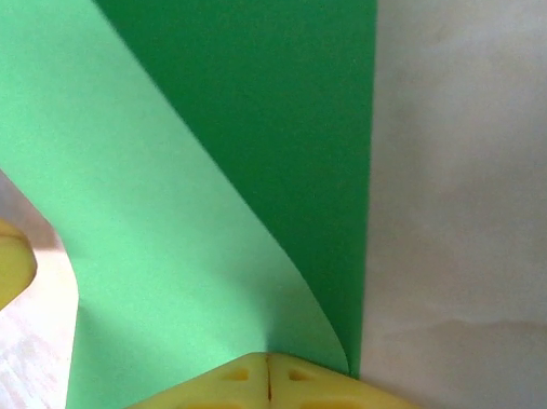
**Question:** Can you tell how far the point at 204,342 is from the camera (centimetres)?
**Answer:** approx. 10.3 centimetres

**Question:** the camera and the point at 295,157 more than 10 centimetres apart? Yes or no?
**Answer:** no

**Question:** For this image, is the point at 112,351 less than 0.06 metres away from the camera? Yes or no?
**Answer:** no

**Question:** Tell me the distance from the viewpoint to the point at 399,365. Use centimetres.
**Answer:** approx. 7.2 centimetres

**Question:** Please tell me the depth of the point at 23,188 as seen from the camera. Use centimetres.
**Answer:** approx. 14.0 centimetres

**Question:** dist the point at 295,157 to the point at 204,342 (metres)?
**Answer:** approx. 0.055 metres

